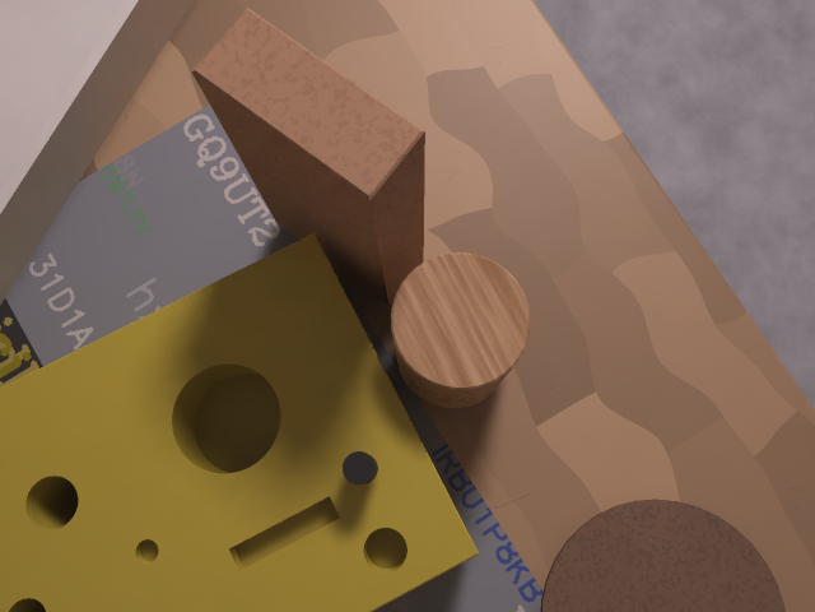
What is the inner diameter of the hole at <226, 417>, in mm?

40

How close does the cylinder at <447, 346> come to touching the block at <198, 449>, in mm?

6

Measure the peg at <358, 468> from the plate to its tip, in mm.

18

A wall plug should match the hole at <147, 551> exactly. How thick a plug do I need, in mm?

8

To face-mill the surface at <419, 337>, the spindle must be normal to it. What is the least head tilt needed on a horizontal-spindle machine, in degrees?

90

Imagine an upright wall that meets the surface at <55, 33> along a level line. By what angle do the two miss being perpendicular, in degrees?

0

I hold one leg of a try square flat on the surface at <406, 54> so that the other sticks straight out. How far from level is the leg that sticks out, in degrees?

90

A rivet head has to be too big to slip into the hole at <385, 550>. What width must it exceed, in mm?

15

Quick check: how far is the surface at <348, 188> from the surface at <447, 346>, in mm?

77

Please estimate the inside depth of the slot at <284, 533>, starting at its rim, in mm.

8

